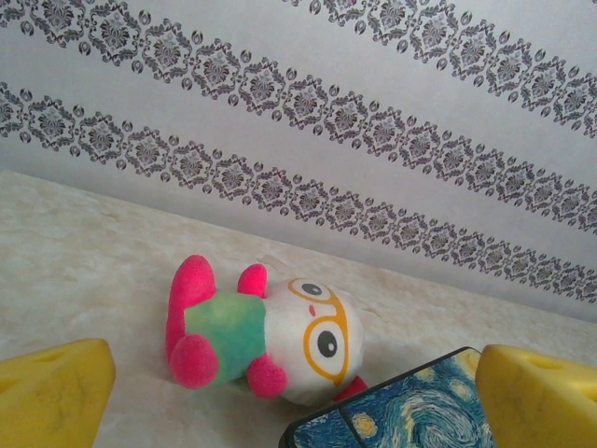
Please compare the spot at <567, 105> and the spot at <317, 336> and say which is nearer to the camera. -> the spot at <317, 336>
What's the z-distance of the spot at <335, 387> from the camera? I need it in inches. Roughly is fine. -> around 13 inches
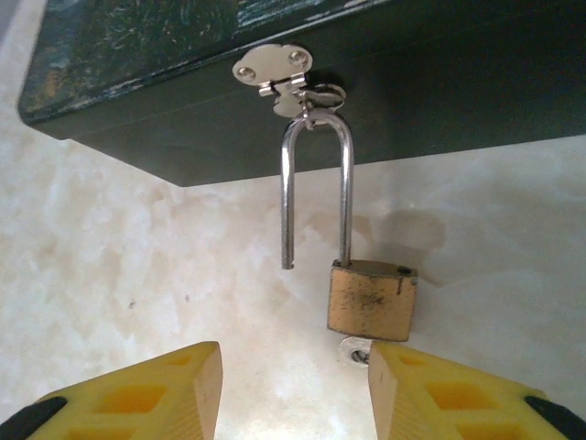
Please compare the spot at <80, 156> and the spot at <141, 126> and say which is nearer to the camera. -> the spot at <141, 126>
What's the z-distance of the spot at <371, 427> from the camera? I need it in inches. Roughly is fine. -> around 5 inches
